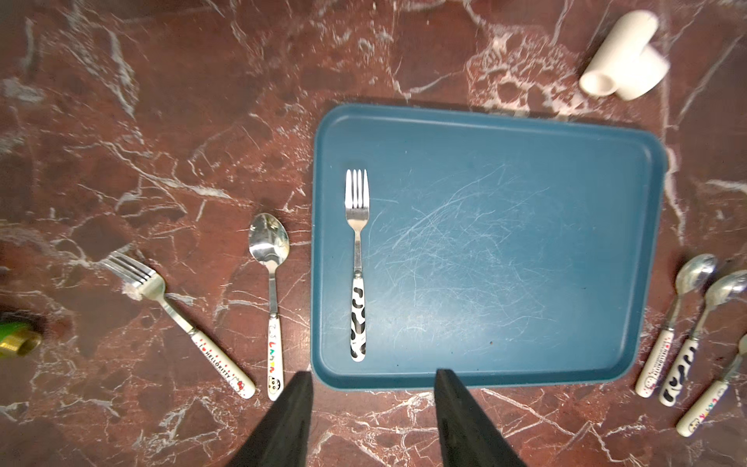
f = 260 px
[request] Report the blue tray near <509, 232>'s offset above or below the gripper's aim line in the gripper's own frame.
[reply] The gripper should go 4.0cm down.
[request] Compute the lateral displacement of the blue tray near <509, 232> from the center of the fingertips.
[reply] 14.8cm right.
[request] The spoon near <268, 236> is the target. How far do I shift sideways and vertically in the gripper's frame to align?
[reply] You'd move 9.5cm left and 2.4cm down.
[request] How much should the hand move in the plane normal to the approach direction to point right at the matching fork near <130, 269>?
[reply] Go 22.6cm left and 5.2cm down.
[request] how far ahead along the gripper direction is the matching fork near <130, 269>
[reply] About 14.1cm.
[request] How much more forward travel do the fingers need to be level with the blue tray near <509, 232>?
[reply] About 18.8cm, forward only.
